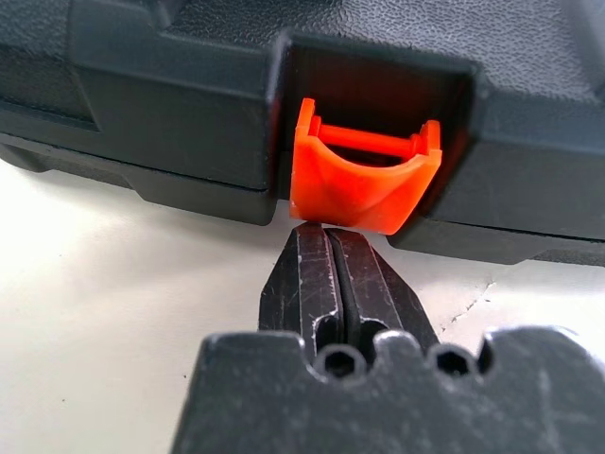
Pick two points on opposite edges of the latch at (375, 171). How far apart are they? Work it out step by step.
True size ≈ 2.6 cm
Edge pixels: (292, 157), (431, 181)
Size in pixels = sqrt((431 - 292)^2 + (181 - 157)^2) = 141 px
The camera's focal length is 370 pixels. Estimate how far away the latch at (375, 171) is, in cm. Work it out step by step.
Depth = focal length * true size / size in pixels = 370 * 2.6 / 141 = 6.8 cm
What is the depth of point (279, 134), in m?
0.072
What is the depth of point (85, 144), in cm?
7.9
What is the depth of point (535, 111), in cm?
6.1
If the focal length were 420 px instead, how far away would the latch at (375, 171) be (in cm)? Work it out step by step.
Depth = focal length * true size / size in pixels = 420 * 2.6 / 141 = 7.7 cm
